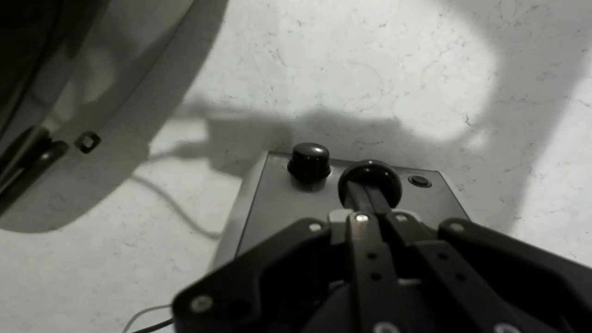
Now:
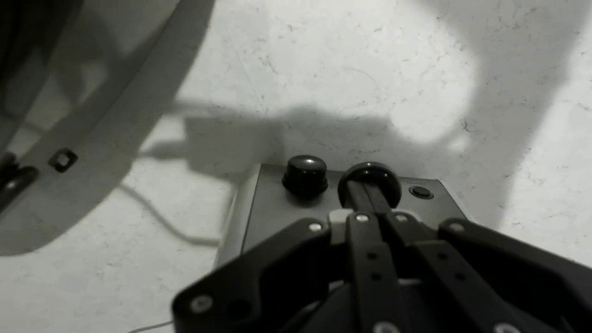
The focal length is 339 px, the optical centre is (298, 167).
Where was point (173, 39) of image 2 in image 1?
[190, 32]
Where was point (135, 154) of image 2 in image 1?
[152, 139]
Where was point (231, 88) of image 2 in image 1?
[242, 79]
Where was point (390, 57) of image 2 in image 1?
[393, 52]
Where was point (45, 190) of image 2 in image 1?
[69, 171]
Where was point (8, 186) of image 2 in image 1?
[42, 156]
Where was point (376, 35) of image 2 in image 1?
[380, 30]
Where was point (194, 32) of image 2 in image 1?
[210, 25]
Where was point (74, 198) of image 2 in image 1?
[95, 180]
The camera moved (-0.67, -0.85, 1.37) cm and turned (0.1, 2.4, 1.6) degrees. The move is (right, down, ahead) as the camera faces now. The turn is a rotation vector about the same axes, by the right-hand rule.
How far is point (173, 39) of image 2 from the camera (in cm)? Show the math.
In image 1: (190, 32)
Lens distortion: small
Without the rotation = (190, 32) rotated by (-0.1, -2.4, -1.6) degrees = (170, 34)
Shift in y = 34 - 39 = -5 px, too small to triangulate
Depth ≈ 22.5 cm
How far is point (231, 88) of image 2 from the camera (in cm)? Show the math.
In image 1: (242, 79)
Lens distortion: small
Without the rotation = (242, 79) rotated by (-0.1, -2.4, -1.6) degrees = (225, 81)
Shift in y = 81 - 88 = -7 px, too small to triangulate
Depth ≈ 24.0 cm
